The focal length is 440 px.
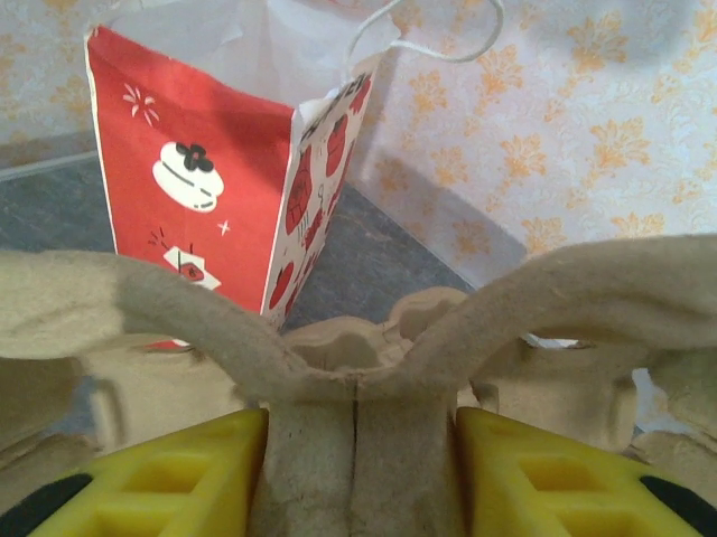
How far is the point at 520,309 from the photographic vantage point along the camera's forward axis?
2.41 inches

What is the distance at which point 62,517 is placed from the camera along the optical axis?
54mm

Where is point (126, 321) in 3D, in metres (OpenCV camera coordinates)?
(-0.036, 0.009, 0.067)

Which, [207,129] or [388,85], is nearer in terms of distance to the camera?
[207,129]

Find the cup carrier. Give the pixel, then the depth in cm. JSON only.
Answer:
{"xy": [370, 336], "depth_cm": 34.2}

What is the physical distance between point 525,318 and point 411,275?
478mm

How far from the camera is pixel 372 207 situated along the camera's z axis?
611mm

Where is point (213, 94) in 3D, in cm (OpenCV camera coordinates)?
(-6.9, -7.9, 20.1)

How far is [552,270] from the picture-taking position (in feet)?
0.200

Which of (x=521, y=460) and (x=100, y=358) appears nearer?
(x=521, y=460)

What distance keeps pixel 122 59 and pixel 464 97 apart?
1.276ft

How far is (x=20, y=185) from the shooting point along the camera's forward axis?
461mm

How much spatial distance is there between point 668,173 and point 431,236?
10.97 inches

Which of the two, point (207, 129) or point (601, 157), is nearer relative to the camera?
point (207, 129)

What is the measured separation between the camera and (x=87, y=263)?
6.1 cm

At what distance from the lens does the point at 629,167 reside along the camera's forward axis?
1.374ft

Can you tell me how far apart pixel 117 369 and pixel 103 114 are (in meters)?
0.187

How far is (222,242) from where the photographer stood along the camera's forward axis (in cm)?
26.5
